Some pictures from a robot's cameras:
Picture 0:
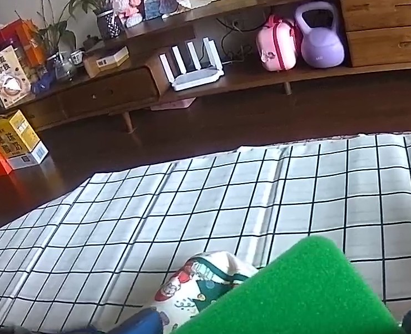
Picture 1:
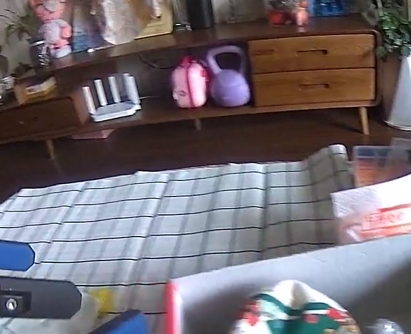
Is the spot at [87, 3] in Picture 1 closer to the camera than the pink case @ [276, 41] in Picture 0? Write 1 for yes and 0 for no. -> 0
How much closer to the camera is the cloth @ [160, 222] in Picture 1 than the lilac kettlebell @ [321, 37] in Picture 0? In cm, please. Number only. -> 86
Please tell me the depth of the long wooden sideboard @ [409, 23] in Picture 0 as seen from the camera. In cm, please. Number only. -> 127
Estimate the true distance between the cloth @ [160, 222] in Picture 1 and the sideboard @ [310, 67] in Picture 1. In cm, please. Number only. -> 118
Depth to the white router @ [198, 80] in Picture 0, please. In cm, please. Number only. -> 180
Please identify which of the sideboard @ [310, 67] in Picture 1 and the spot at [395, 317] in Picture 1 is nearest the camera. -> spot at [395, 317] in Picture 1
